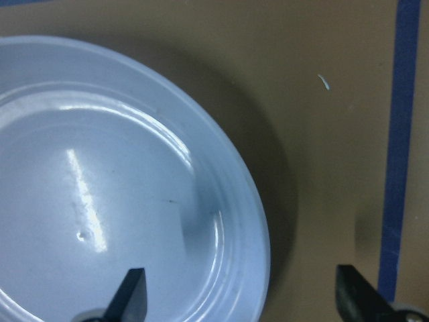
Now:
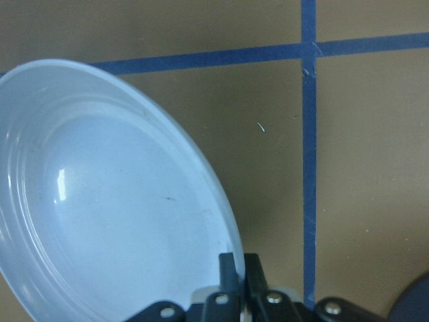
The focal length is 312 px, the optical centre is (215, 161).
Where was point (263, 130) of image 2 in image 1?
[327, 87]
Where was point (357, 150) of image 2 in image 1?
out of view
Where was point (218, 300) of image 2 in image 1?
on the gripper
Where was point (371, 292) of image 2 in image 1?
out of view
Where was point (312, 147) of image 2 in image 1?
[405, 116]
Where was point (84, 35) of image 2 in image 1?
out of view
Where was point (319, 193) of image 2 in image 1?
[410, 190]
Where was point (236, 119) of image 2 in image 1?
[284, 68]
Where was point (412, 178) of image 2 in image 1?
out of view
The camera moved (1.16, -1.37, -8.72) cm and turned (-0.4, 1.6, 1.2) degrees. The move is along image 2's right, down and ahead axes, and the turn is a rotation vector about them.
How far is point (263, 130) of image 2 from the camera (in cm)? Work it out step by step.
Same point in image 1: (327, 87)
Lens distortion: small
With the camera's turn undone = (327, 87) rotated by (0.4, -1.6, -1.2) degrees = (316, 83)
Shift in x = 316 - 263 = 53 px
Pixels from centre = 316 - 215 = 101 px
Depth = (focal length * move right - pixels from centre * move ahead) / shift = (312 * 1.16 - 101 * (-8.72)) / 53 = (361.92 - (-880.72)) / 53 = 1242.64 / 53 = 23.4 cm
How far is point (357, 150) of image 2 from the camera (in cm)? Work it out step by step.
Same point in image 1: out of view, so can't triangulate
Depth by eye: about 23.3 cm
